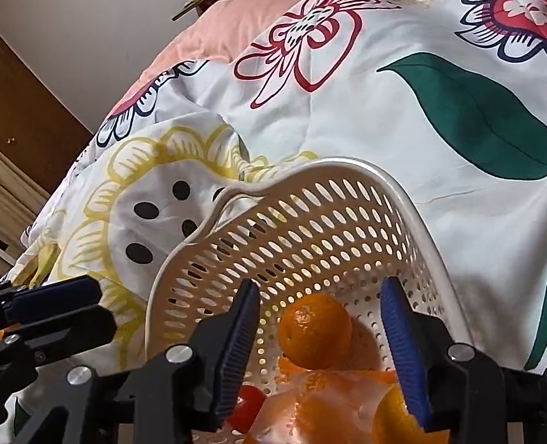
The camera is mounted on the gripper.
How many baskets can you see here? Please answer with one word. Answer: One
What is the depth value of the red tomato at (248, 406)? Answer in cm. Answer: about 18.4cm
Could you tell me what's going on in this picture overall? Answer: A pale, perforated plastic container sits on white fabric printed with flowers and leaves, and it holds round orange and red items, some of them in a clear plastic bag. Dark gripper parts reach in from the bottom and left edges of the view.
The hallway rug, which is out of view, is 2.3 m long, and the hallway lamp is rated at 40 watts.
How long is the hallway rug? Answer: The hallway rug is 2.3 m long.
